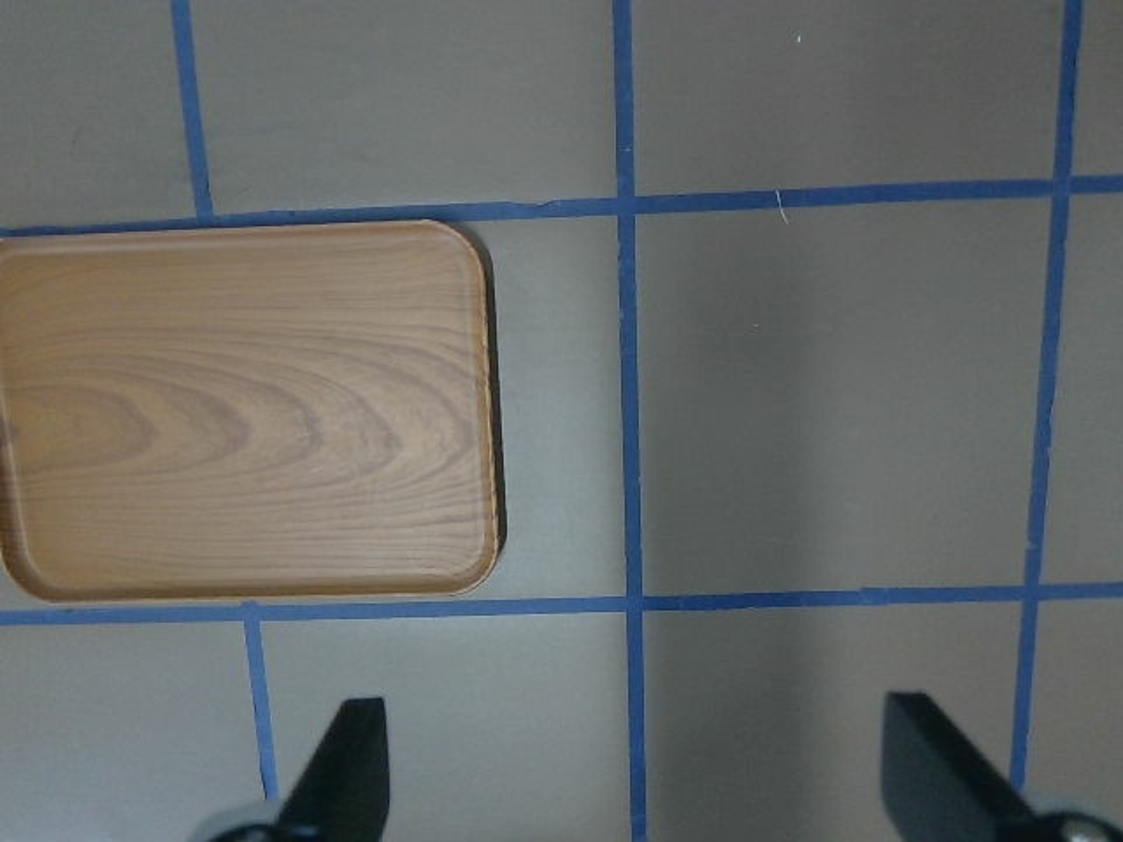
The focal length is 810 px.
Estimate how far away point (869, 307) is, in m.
0.467
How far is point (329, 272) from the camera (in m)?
0.472
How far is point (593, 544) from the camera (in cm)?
50.0
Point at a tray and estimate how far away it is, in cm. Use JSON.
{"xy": [248, 413], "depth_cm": 48.9}
